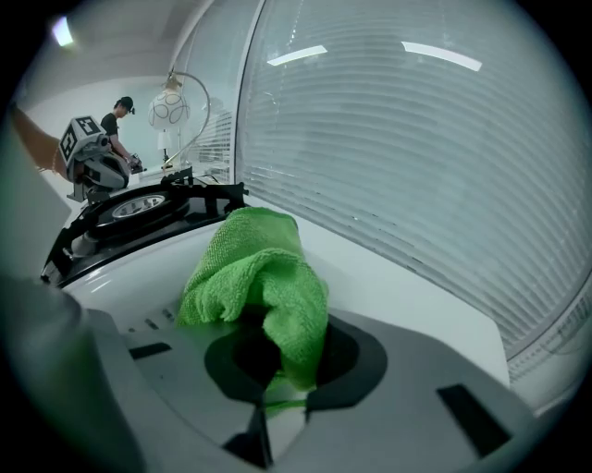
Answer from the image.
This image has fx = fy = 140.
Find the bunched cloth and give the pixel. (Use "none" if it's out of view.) (258, 276)
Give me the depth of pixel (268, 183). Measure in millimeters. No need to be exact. 411 millimeters.
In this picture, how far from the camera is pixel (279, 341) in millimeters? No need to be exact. 66 millimeters.
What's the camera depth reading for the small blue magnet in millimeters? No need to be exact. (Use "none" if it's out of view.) none
